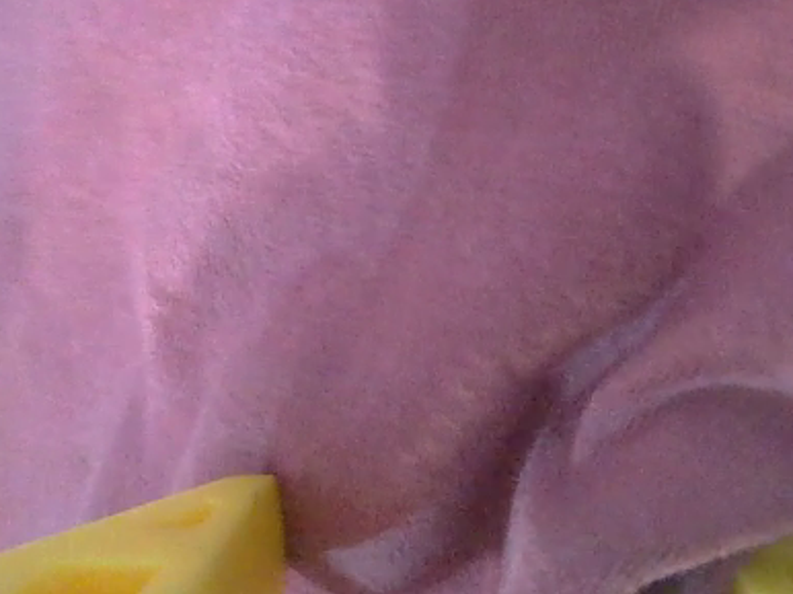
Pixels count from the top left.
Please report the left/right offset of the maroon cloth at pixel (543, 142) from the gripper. 0.8 cm to the right
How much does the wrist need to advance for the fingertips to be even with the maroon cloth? about 1.1 cm
